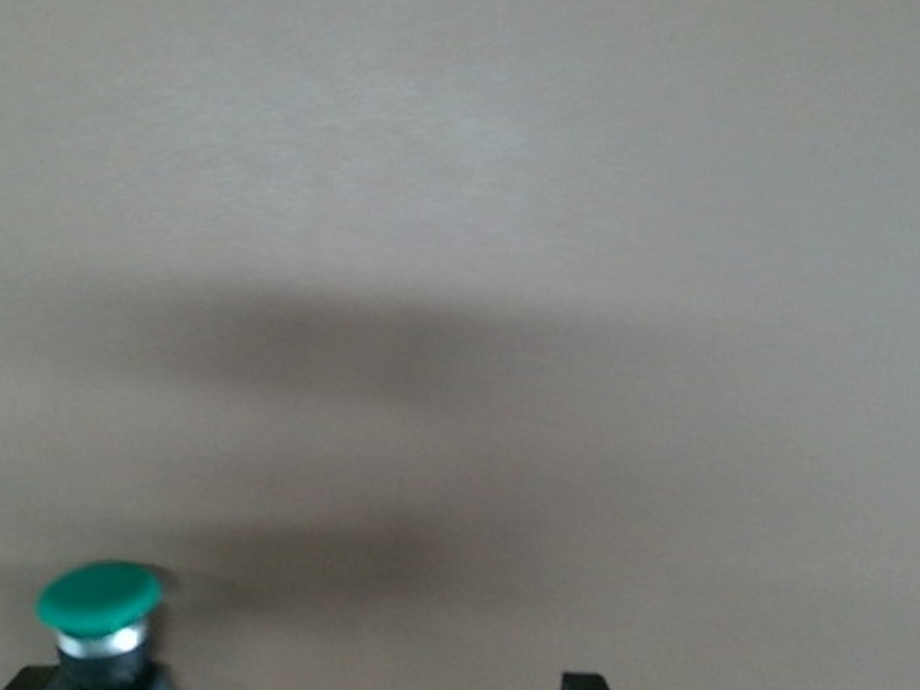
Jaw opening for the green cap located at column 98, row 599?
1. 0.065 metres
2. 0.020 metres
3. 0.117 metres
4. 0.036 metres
4
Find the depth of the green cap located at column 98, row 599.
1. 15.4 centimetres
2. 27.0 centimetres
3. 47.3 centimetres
2
